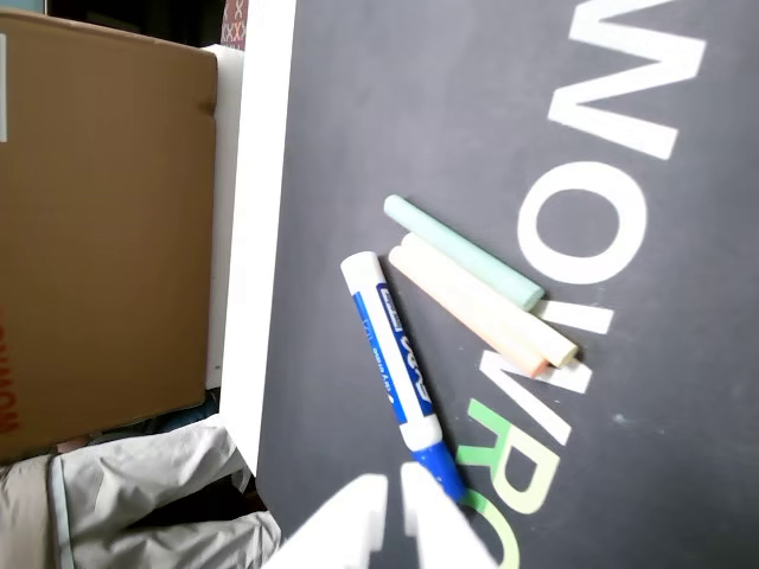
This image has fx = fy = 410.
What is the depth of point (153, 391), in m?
0.482
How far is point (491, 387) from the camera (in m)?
0.164
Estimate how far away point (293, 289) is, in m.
0.277
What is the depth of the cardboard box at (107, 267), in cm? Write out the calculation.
True span ≈ 40.2 cm
Edge pixels: (107, 30), (107, 427)
Span in pixels = 427 - 30 = 397 px
Depth = focal length * true span / span in pixels = 410 * 40.2 / 397 = 41.5 cm
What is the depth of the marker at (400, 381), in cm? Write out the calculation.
True span ≈ 1.6 cm
Edge pixels: (386, 387), (420, 374)
Span in pixels = sqrt((420 - 386)^2 + (387 - 374)^2) = 36 px
Depth = focal length * true span / span in pixels = 410 * 1.6 / 36 = 18.2 cm
